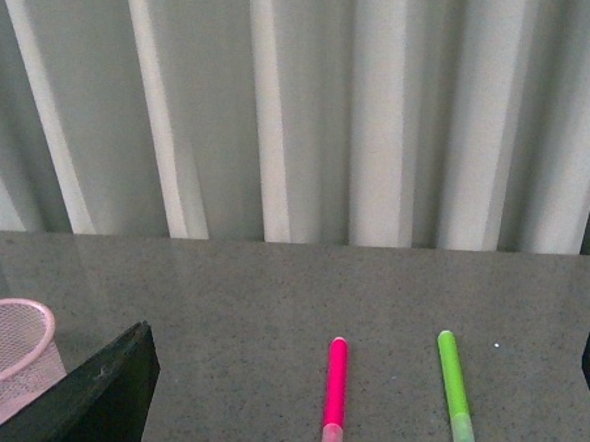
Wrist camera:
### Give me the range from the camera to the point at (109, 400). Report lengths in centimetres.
Around 8.2 cm.

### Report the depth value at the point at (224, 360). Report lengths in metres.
About 0.479 m from the camera.

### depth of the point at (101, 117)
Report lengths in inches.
Somewhere near 24.7 in.

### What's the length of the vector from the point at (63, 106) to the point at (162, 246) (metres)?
About 0.197 m.

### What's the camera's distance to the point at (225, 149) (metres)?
Approximately 0.638 m.

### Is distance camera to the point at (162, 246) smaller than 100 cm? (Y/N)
Y

